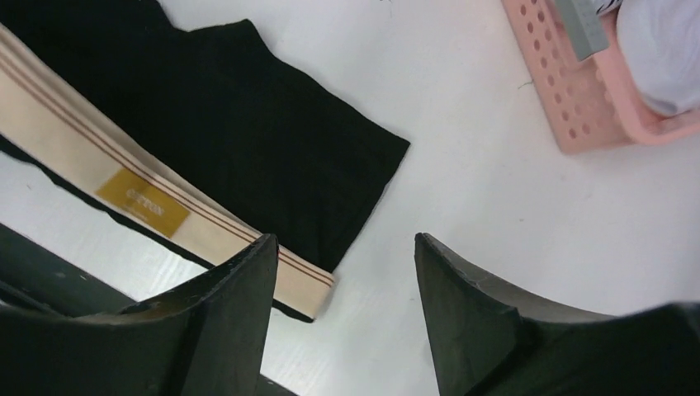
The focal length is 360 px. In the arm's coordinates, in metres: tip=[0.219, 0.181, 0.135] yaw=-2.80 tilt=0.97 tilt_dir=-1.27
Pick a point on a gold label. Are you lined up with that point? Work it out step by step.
Gold label: pixel (127, 191)
Going straight down, the gripper lands at: (336, 235)
Error right in the picture: about -0.136 m
Error up in the picture: about 0.028 m
Picture right, in the arm's axes = (cos(yaw), sin(yaw)) = (cos(-2.80), sin(-2.80)) = (-0.942, -0.335)
Picture up, in the arm's axes = (-sin(yaw), cos(yaw)) = (0.335, -0.942)
Move = error right * picture right + error up * picture up = -0.136 * (-0.942, -0.335) + 0.028 * (0.335, -0.942) = (0.137, 0.019) m
Goal = tip + move = (0.219, 0.181) + (0.137, 0.019) = (0.356, 0.200) m
Length of the move = sqrt(0.137^2 + 0.019^2) = 0.138 m
Lined up (within 0.02 m)? 0.138 >= 0.02, so no
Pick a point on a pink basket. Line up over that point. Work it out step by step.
Pink basket: pixel (598, 115)
Going straight down, the gripper lands at: (336, 235)
Error right in the picture: about 0.173 m
Error up in the picture: about 0.080 m
Picture right, in the arm's axes = (cos(yaw), sin(yaw)) = (cos(-2.80), sin(-2.80)) = (-0.942, -0.335)
Picture up, in the arm's axes = (-sin(yaw), cos(yaw)) = (0.335, -0.942)
Move = error right * picture right + error up * picture up = 0.173 * (-0.942, -0.335) + 0.080 * (0.335, -0.942) = (-0.136, -0.133) m
Goal = tip + move = (0.219, 0.181) + (-0.136, -0.133) = (0.083, 0.048) m
Length of the move = sqrt((-0.136)^2 + (-0.133)^2) = 0.190 m
Lined up before moving (within 0.02 m)? 0.190 >= 0.02, so no
